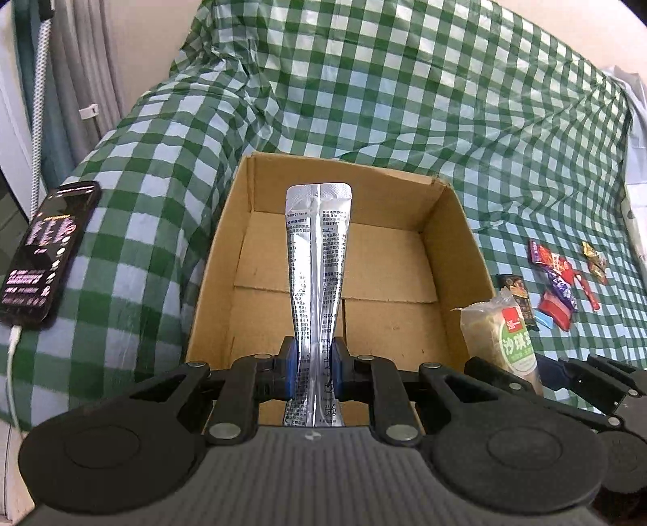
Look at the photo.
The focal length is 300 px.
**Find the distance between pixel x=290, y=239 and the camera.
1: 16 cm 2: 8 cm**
1

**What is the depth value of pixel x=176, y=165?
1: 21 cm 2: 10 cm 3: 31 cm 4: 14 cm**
3

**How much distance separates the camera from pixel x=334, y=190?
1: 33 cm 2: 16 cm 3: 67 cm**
2

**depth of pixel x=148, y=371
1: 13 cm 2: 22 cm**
2

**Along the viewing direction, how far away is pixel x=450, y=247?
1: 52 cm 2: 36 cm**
2

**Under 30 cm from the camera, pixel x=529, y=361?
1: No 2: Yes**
2

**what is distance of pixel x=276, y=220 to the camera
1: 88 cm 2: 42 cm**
2

